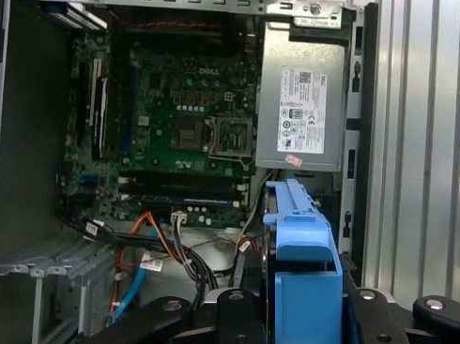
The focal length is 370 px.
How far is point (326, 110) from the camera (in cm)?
34.5
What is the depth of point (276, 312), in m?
0.12
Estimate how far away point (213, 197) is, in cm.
47.4
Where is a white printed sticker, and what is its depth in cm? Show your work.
Position in the image: (301, 134)
Endpoints: (300, 152), (305, 69)
Apparent span = sqrt((305 - 300)**2 + (152 - 69)**2) = 83 px
Real span ~ 7.7 cm
Depth = focal length * real span / apparent span = 370 * 7.7 / 83 = 34.3 cm
